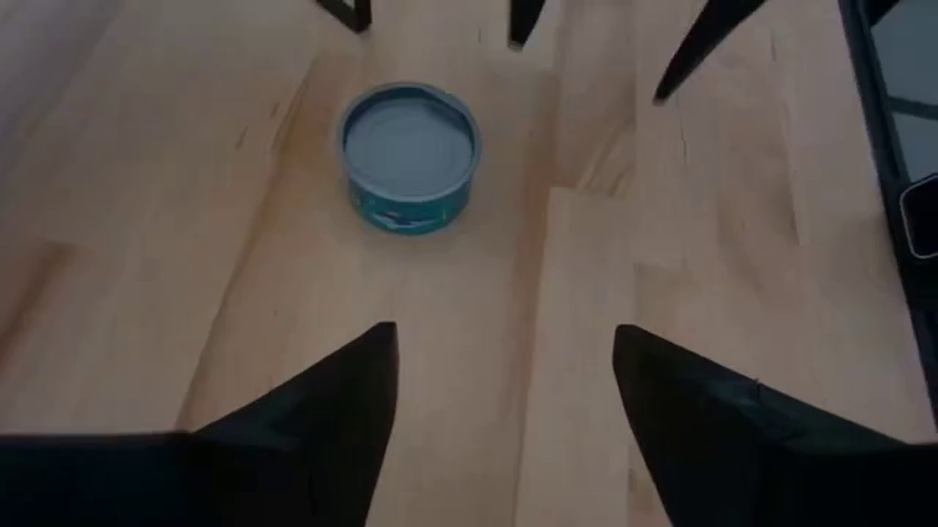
breadth of the grey-topped can: 6.0 cm
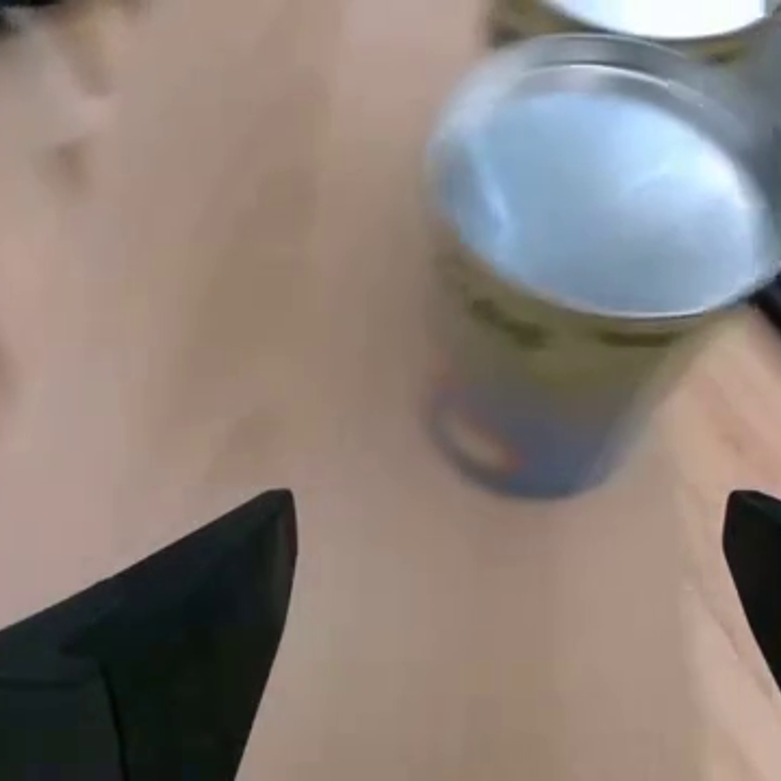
breadth of the can at pixel x=612, y=163: 6.4 cm
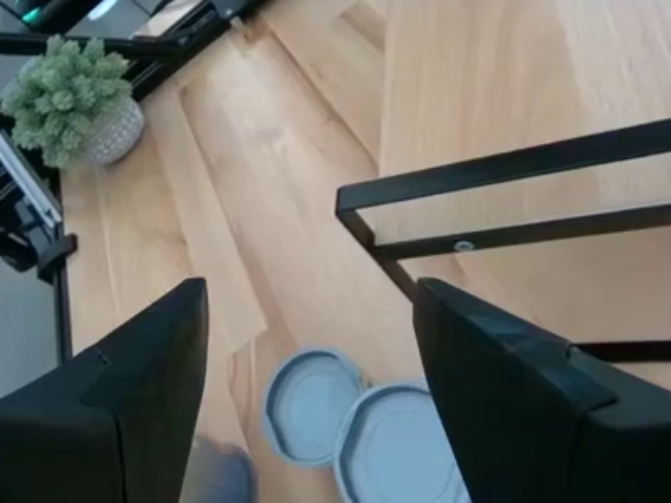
breadth of the plant: 13.9 cm
